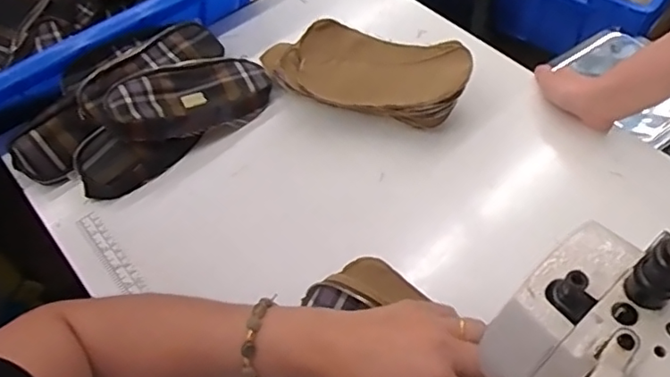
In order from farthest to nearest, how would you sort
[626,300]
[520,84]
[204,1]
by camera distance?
[204,1]
[520,84]
[626,300]

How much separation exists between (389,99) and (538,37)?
857 mm

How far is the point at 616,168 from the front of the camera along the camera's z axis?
57.8 cm

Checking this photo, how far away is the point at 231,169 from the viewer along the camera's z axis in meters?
0.581

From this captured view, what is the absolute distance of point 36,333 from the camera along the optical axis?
386 mm

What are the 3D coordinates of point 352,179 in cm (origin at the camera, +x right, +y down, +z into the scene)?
(1.8, -1.0, 57.3)

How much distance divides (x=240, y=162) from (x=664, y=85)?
426 millimetres

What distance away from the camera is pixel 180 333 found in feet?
1.353

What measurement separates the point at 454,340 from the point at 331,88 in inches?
12.29

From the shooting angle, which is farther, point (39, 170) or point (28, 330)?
point (39, 170)

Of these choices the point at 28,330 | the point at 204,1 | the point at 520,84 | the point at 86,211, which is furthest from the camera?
the point at 204,1

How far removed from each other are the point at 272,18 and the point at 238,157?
0.244m

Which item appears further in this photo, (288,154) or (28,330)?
(288,154)

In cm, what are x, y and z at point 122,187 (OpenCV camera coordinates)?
(-21.6, -0.1, 55.9)

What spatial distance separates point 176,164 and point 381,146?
221mm

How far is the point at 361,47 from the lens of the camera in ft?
2.055

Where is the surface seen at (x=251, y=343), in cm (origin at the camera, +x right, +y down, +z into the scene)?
(-6.0, 11.2, 39.6)

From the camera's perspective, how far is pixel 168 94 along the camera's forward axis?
0.593 metres

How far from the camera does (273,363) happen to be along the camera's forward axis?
395 mm

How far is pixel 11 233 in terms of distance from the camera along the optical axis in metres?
0.710

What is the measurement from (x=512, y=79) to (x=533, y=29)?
2.396ft

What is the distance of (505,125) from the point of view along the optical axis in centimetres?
60.6
